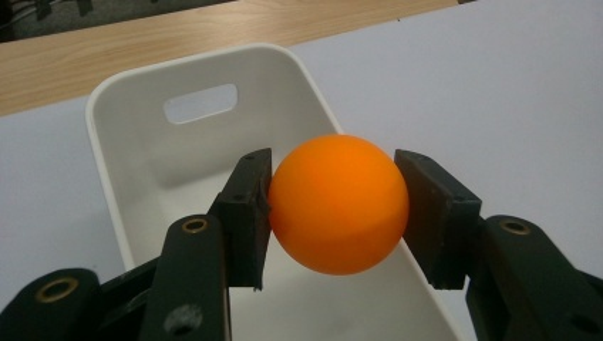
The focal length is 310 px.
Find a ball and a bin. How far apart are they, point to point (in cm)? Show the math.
Ball: at (339, 205), depth: about 8.2 cm
Bin: at (105, 142), depth: about 12.9 cm
Offset across the image: about 9.5 cm
Depth offset = 12.9 - 8.2 = 4.7 cm
Total distance = sqrt(offset across the image^2 + depth offset^2) = sqrt(9.5^2 + 4.7^2) = 10.6 cm
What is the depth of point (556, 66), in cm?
33.4
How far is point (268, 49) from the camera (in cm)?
15.6
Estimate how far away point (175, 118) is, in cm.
25.2
